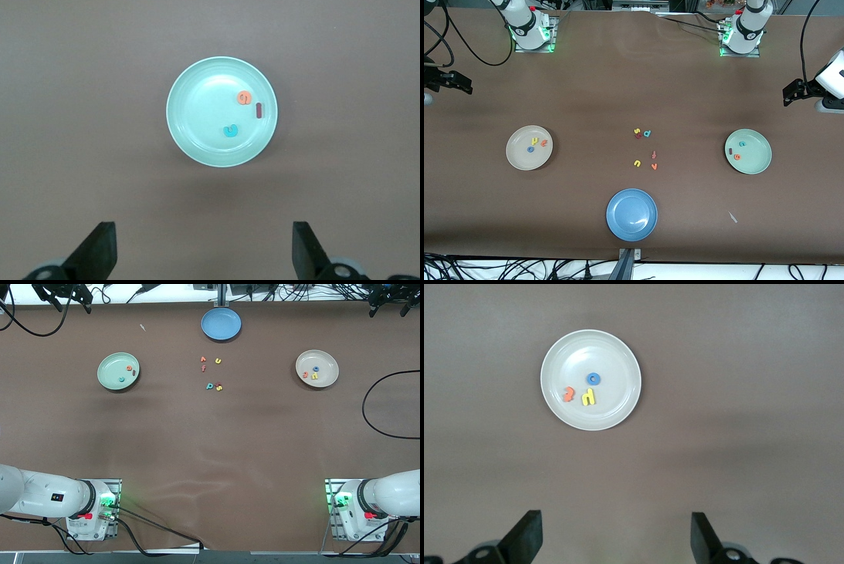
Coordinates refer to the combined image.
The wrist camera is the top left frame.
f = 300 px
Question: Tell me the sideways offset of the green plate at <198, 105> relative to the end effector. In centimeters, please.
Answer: 3.6 centimeters to the left.

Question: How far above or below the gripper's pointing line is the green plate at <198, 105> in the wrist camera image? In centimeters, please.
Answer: 4.7 centimeters up.

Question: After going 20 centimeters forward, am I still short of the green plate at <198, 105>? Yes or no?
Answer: Yes.

